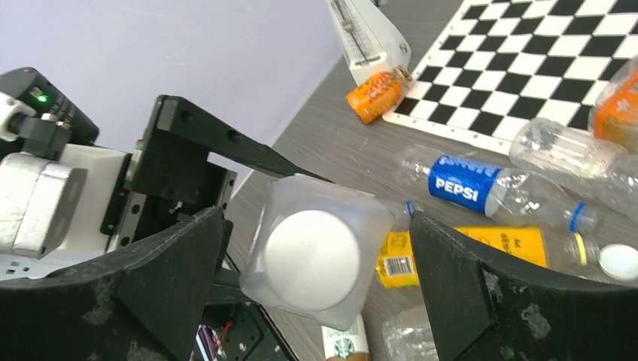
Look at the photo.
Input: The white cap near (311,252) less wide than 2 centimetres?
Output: No
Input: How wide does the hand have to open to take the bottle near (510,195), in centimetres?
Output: Approximately 5.8 centimetres
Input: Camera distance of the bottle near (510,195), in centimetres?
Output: Approximately 34.6 centimetres
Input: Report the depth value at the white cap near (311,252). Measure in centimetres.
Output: Approximately 13.0 centimetres
